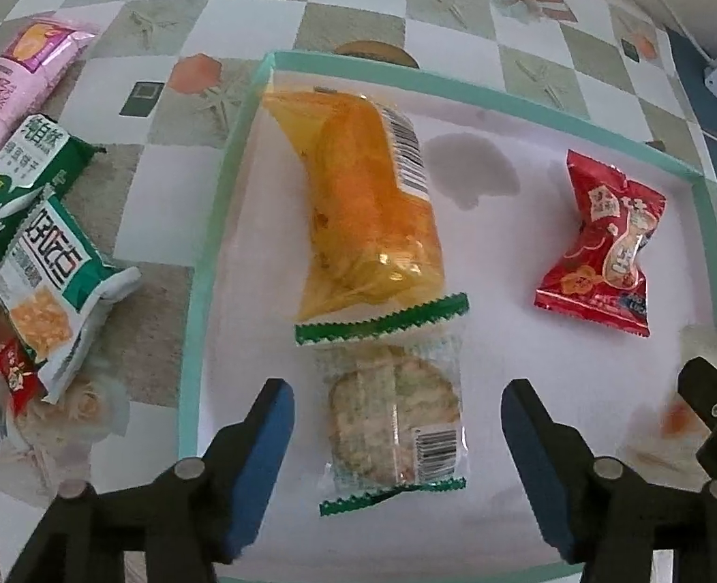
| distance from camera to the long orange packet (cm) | 15 |
